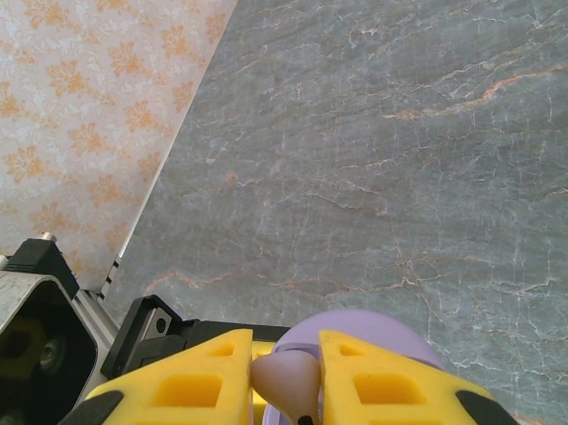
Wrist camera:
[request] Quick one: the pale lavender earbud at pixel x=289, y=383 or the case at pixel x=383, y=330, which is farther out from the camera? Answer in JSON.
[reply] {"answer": "case"}
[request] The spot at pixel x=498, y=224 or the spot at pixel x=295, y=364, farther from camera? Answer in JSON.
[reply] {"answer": "spot at pixel x=498, y=224"}
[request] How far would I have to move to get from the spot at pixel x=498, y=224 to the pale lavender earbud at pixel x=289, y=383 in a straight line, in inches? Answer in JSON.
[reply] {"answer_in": 11.0}
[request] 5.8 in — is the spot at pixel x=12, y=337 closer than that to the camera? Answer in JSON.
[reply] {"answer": true}
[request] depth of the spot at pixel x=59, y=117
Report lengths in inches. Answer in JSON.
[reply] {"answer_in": 23.0}
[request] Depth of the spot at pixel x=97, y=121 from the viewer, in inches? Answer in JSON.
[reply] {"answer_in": 24.5}
